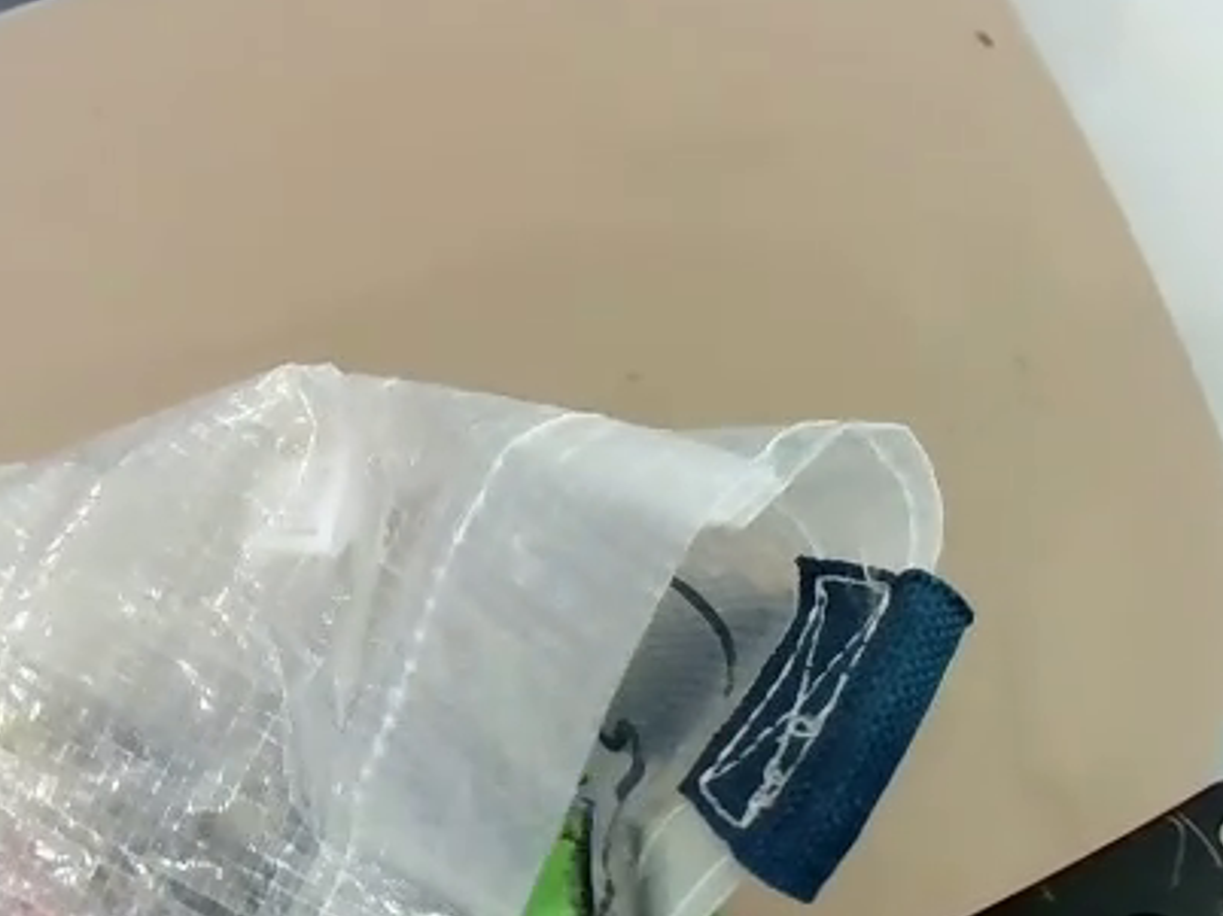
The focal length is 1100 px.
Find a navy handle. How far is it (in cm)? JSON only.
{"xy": [825, 728], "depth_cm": 12.8}
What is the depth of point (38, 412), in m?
0.26
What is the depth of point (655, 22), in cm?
42.7
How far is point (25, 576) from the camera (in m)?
0.21
